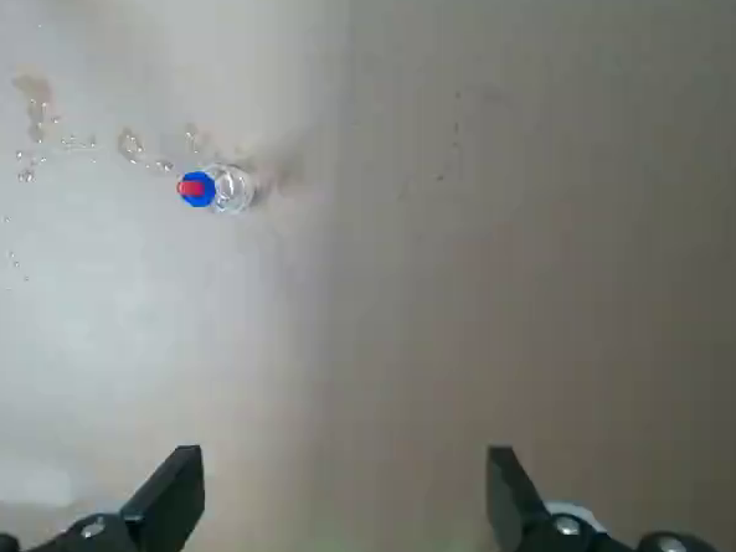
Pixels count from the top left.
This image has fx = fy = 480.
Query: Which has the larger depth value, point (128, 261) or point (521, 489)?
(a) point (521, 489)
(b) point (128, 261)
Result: (b) point (128, 261)
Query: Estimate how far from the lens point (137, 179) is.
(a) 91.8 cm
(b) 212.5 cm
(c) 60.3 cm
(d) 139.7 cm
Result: (c) 60.3 cm
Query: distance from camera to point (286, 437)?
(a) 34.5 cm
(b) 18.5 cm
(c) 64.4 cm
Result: (c) 64.4 cm
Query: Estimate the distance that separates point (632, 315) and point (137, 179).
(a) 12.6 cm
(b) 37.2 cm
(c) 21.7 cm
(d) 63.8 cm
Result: (d) 63.8 cm
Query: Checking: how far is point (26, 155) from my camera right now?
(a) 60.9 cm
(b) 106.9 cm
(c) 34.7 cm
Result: (a) 60.9 cm
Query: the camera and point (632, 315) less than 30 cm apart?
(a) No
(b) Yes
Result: (a) No
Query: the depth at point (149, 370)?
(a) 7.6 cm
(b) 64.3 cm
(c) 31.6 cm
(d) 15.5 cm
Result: (b) 64.3 cm
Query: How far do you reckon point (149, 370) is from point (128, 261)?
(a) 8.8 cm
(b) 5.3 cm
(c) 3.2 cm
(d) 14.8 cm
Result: (d) 14.8 cm
